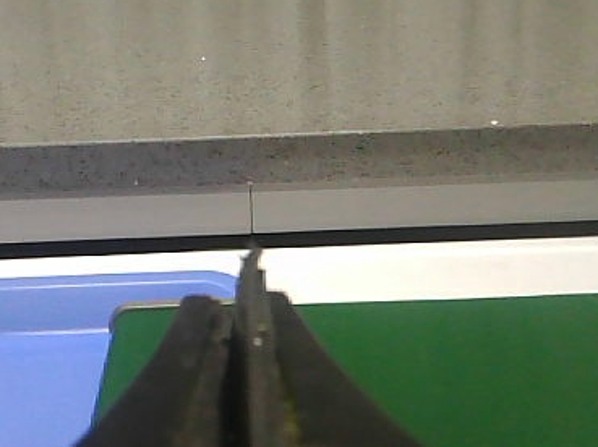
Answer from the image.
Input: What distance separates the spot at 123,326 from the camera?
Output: 41.3 cm.
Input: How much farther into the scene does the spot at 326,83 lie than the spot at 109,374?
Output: 30.1 cm.
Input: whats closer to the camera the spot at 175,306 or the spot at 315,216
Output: The spot at 175,306.
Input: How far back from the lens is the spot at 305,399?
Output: 8.7 cm.
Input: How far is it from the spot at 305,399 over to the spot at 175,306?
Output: 34.1 cm.
